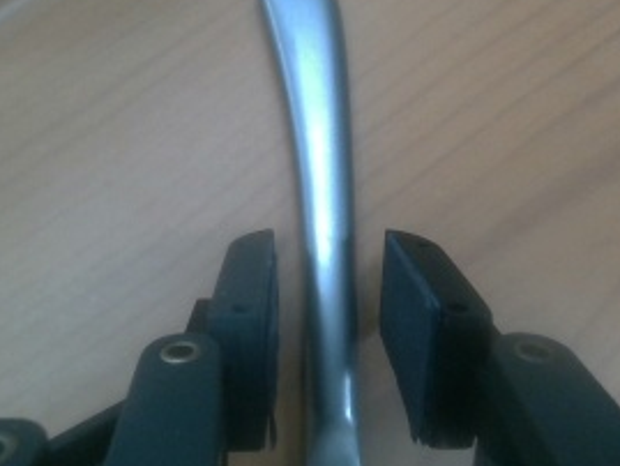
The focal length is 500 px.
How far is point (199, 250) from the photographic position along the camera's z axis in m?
0.111

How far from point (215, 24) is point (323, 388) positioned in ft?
0.291

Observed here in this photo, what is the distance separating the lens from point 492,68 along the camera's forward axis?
0.428ft

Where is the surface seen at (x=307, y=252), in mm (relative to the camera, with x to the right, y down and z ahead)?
(-1, 5, 114)

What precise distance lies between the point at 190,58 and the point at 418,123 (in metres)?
0.057

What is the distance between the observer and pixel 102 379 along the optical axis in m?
0.104

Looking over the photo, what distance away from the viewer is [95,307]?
10.6cm

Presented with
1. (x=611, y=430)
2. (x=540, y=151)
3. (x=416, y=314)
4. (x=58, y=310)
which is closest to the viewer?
(x=611, y=430)

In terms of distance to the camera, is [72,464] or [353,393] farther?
[353,393]

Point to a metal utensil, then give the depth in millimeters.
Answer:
(312, 114), 116 millimeters

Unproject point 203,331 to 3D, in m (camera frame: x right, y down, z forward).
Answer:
(-0.016, 0.015, 0.076)

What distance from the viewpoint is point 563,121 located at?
0.431 feet

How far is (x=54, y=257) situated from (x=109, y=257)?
1.2 centimetres

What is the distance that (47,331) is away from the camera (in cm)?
10.4

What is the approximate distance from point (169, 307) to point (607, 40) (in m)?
0.132

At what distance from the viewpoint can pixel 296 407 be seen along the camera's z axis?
0.110m

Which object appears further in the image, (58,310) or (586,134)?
(586,134)

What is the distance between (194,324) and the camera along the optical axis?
79mm
